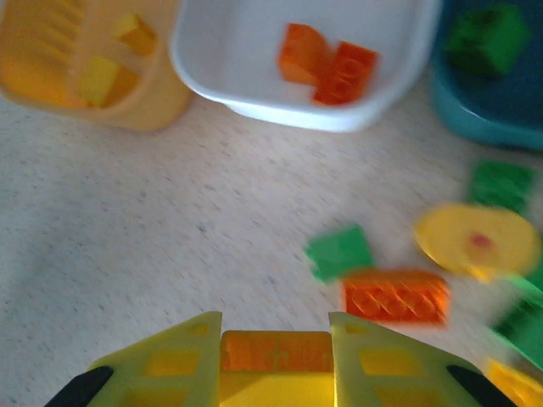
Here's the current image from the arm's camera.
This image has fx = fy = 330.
3D distance between pixel [128, 19] and pixel [26, 30]:
0.094 m.
pixel [221, 256] distance from lens:
0.265 m.
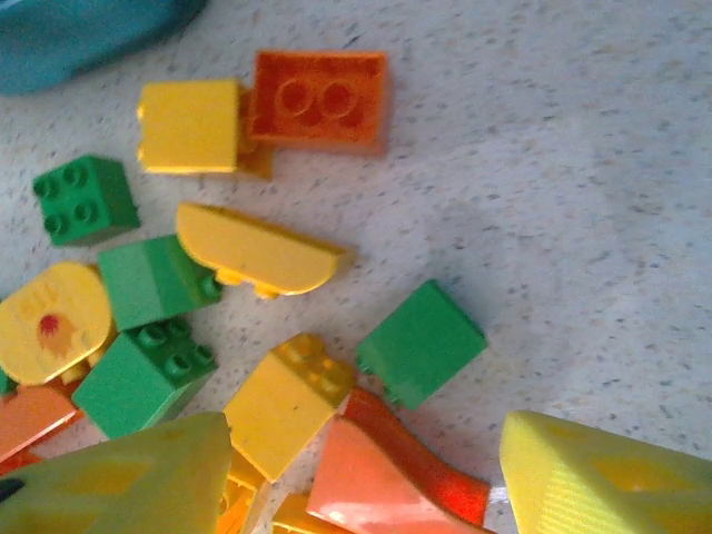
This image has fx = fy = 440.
3D distance between pixel [46, 298] and the green flat brick at [421, 343]:
0.150 m.
the green flat brick at [421, 343] distance from lens:
0.157 m.
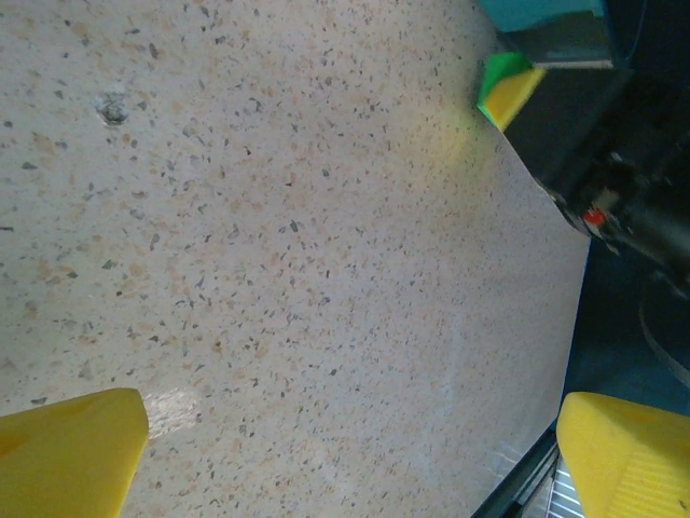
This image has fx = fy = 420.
3D distance between the small dark pit at [111, 109] and pixel [105, 250]:
0.037 m.
pixel [252, 326] distance from lens:
0.154 m.
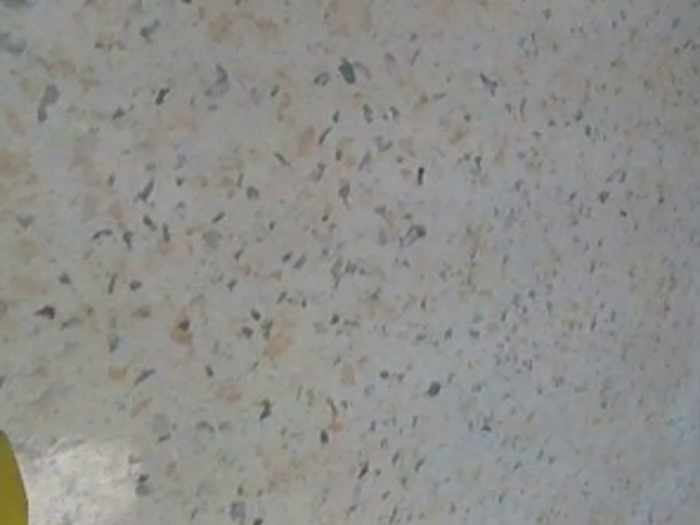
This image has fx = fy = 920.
3D distance between pixel [493, 448] and pixel [98, 65]:
0.134 m.
pixel [403, 124] distance from lens:
0.174 m.
